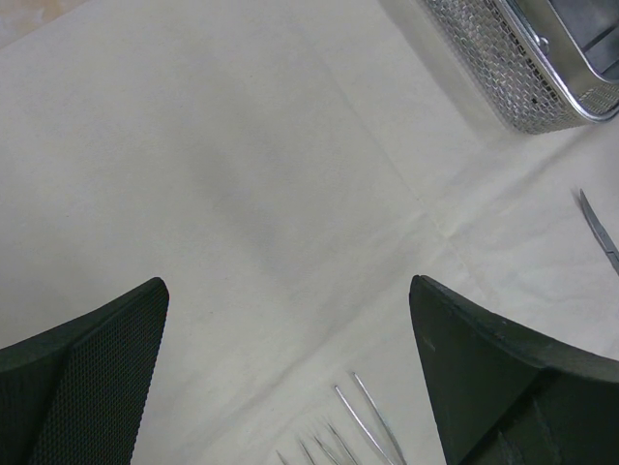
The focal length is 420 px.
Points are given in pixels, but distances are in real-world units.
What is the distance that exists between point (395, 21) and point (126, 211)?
261 mm

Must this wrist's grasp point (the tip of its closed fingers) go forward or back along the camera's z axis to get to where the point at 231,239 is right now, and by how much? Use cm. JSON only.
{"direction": "forward", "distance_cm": 15.2}

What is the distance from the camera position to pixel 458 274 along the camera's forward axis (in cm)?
34.6

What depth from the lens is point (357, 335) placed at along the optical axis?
1.053 ft

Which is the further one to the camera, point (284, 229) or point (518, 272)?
point (518, 272)

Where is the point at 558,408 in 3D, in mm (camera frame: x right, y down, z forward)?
(40, 28, 69)

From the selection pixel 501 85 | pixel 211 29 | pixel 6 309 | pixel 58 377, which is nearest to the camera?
pixel 58 377

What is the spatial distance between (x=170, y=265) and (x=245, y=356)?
8.4 cm

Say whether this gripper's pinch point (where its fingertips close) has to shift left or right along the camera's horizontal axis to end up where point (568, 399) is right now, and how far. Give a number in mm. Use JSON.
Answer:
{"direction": "right", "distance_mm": 48}

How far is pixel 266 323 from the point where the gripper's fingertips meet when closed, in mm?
164

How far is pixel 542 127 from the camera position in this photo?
1.122 ft

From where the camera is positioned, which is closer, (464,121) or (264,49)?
(264,49)

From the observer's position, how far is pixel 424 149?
1.133 feet

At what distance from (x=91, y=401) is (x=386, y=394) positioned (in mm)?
272

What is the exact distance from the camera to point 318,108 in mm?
325

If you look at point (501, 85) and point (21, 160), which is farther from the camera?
point (501, 85)

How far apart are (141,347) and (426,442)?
28.4 cm

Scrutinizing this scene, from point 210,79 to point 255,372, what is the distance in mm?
216

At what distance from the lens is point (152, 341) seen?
12.9cm

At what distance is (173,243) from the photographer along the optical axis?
0.954ft

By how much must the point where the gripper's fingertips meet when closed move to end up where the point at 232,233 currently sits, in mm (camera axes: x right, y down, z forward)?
(-48, -18, 153)

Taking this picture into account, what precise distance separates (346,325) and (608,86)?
275mm

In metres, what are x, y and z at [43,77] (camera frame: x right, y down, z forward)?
(-0.183, -0.106, 0.276)

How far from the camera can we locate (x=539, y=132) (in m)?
0.353

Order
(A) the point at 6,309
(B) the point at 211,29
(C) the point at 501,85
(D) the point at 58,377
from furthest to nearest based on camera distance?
(C) the point at 501,85 → (B) the point at 211,29 → (A) the point at 6,309 → (D) the point at 58,377

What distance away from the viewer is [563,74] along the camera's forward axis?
1.242 feet

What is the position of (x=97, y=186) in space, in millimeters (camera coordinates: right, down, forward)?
(-147, -32, 280)
